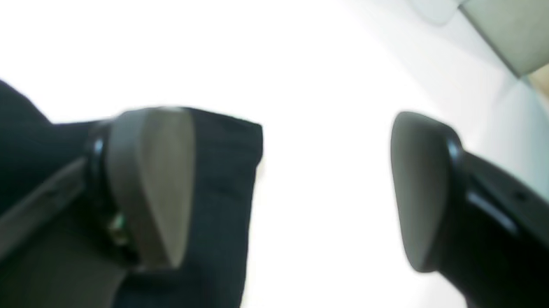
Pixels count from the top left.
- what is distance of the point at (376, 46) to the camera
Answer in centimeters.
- 31.1 cm.
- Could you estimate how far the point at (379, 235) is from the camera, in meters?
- 0.260 m.
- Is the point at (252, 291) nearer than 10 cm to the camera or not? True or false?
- False.
